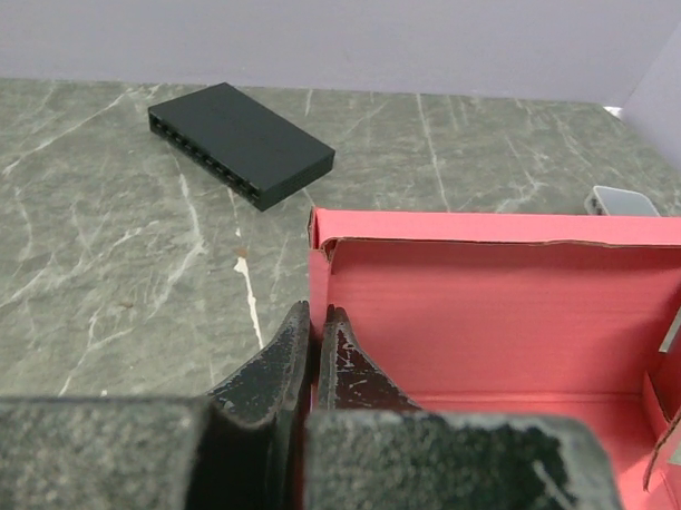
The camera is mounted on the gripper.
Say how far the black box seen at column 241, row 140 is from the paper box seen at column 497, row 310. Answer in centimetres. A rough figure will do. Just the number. 36
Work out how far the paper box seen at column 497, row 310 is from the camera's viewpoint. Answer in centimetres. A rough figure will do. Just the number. 16
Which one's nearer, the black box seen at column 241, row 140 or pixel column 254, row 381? pixel column 254, row 381
